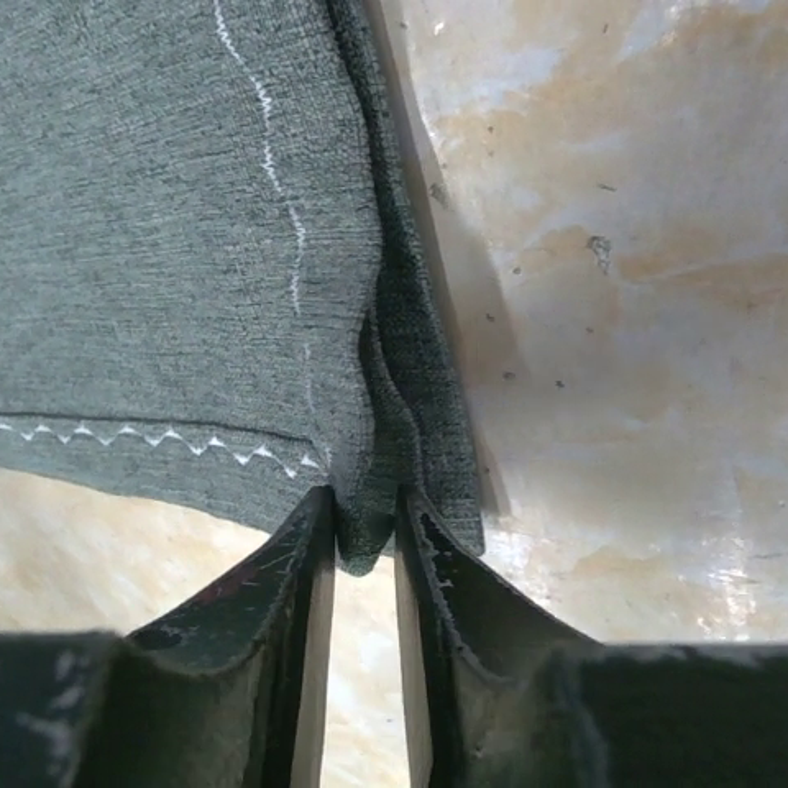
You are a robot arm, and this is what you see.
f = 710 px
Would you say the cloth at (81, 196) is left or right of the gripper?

left

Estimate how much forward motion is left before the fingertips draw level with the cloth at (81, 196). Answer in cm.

6.8 centimeters

